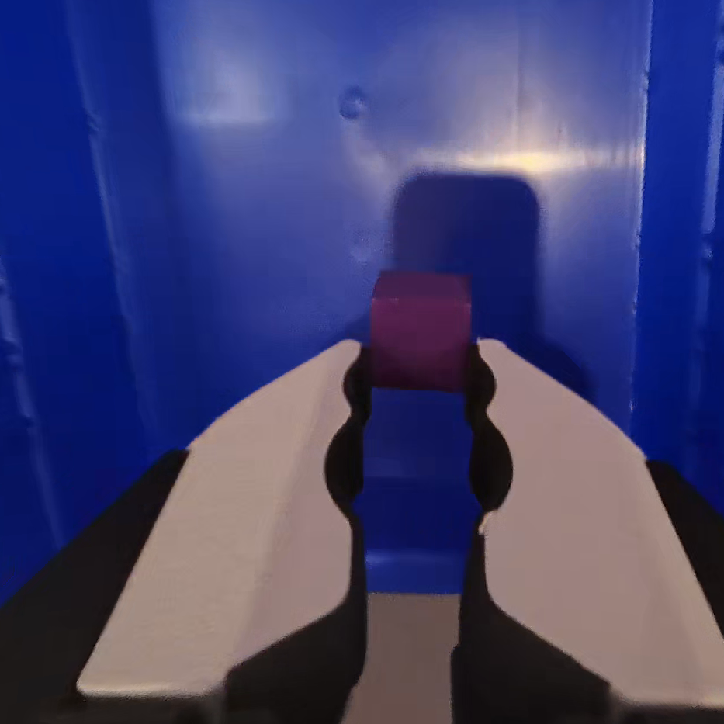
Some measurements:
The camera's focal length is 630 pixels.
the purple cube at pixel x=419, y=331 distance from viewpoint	12.6 centimetres
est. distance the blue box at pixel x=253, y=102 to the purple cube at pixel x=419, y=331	12.7 centimetres
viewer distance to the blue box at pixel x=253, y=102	21.4 centimetres
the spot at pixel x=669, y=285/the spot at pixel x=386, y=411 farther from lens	The spot at pixel x=386, y=411
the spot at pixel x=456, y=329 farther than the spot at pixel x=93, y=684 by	6.1 centimetres
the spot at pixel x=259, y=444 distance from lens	9.7 centimetres
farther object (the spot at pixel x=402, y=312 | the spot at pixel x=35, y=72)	The spot at pixel x=35, y=72
